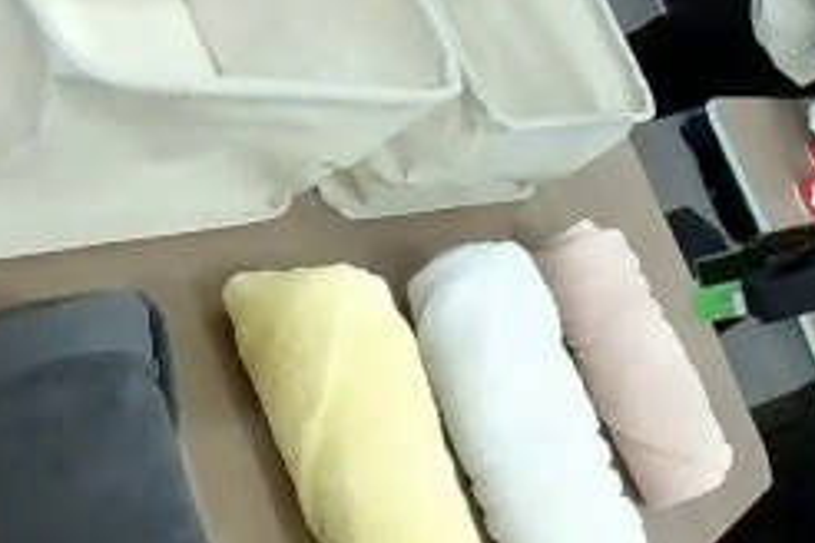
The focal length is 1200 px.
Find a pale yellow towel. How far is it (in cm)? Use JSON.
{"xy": [329, 349], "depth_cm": 54.6}
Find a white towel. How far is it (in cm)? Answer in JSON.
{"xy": [511, 398], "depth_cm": 66.3}
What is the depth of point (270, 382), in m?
0.560
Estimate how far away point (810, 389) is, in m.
2.083
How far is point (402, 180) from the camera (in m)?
0.691
